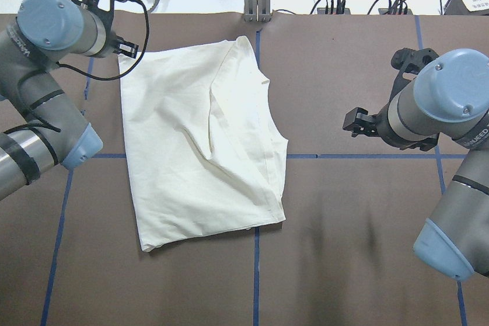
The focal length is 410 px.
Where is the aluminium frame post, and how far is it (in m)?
(257, 8), 0.990 m
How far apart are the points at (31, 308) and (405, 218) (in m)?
0.76
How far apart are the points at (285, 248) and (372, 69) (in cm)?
49.4
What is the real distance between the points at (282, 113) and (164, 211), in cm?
34.7
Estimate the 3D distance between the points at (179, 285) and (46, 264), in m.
0.27
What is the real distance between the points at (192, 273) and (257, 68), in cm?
50.5
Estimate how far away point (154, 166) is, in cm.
86.5
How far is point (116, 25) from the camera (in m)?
1.02
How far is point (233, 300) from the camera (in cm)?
78.9
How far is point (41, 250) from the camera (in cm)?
82.1
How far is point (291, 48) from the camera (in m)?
1.00
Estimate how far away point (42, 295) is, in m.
0.79
